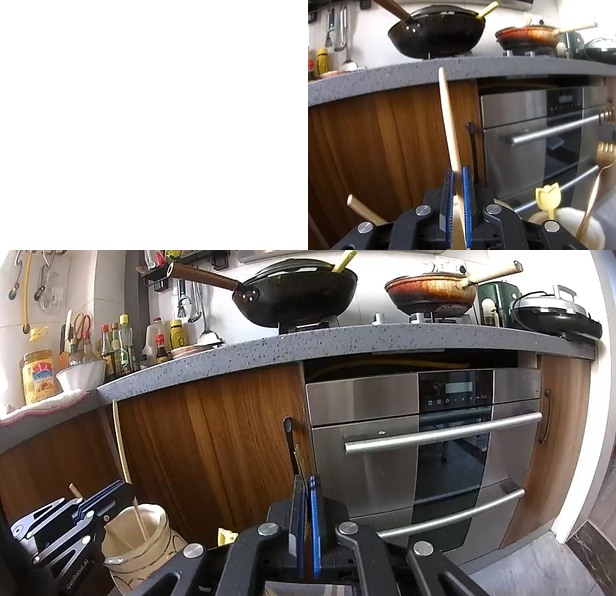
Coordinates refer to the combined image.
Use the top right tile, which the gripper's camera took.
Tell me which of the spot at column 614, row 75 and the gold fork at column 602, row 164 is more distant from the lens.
The spot at column 614, row 75.
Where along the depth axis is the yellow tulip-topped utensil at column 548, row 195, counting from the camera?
15.5 centimetres.
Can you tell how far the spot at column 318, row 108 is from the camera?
29.1 centimetres.
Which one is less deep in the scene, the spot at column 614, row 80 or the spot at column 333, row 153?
The spot at column 333, row 153.
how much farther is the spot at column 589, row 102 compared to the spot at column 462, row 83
17.2 centimetres.
